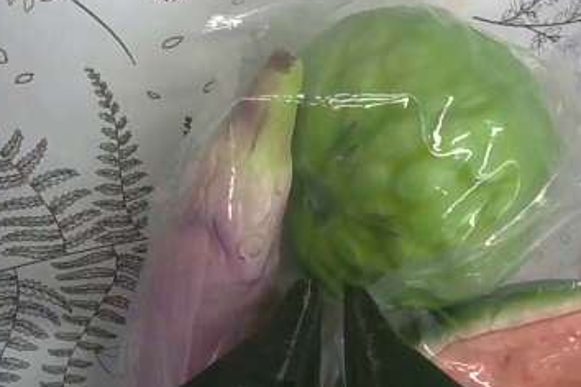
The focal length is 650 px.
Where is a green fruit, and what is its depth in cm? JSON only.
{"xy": [424, 146], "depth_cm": 13.3}
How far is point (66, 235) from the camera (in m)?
0.17
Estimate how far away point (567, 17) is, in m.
0.23
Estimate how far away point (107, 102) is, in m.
0.17
